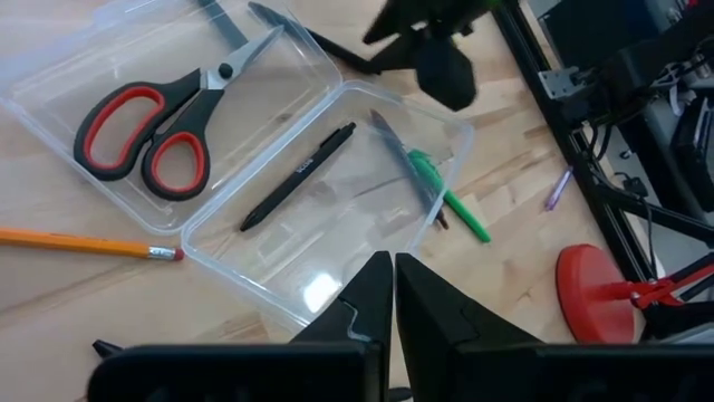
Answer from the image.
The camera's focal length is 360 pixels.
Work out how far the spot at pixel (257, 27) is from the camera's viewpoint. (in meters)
The depth is 0.324 m.
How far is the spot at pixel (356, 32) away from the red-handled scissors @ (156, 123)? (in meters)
Around 0.252 m, point to point.
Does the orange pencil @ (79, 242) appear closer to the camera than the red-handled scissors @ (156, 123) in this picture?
yes
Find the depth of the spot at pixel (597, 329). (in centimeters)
It's 44.7 cm away.
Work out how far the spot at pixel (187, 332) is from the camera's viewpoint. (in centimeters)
I'd estimate 22.0 cm.
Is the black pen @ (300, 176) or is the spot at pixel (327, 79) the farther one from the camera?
That would be the spot at pixel (327, 79).
